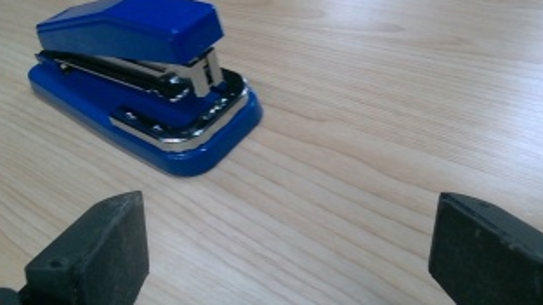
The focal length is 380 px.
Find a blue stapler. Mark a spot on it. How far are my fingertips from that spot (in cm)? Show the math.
Where the fingertips would meet: at (289, 215), depth ≈ 11.2 cm
Blue stapler: at (129, 70), depth ≈ 16.8 cm
Forward = object depth - fingertip depth = 16.8 - 11.2 = 5.6 cm
Right of the fingertips ≈ -6.7 cm
Down from the fingertips ≈ -6.2 cm
Straight-line distance = √(forward² + right² + down²) = √(5.6² + (-6.7)² + (-6.2)²) = 10.7 cm
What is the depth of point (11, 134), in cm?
19.2
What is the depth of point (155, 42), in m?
0.132
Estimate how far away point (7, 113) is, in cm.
20.5
